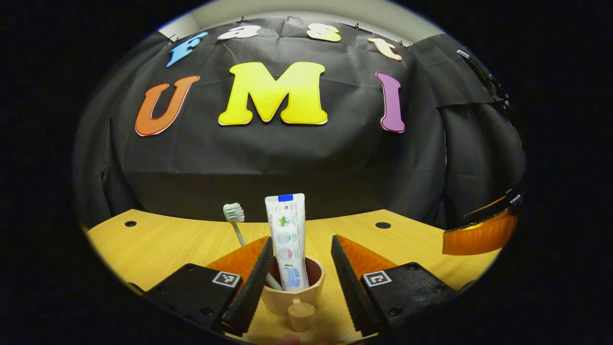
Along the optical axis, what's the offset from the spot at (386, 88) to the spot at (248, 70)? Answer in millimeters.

-93 mm.

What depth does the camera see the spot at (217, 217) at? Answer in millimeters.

409 mm.

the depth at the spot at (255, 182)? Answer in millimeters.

429 mm.

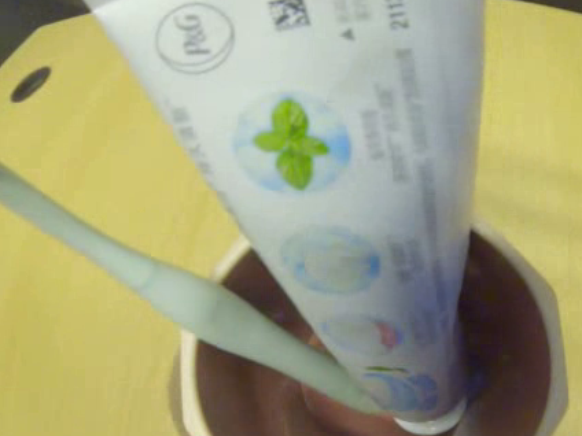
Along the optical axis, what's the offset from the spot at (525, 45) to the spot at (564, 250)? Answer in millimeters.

-79 mm.

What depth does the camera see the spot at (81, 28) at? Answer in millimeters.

442 mm.

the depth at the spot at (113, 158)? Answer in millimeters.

302 mm.

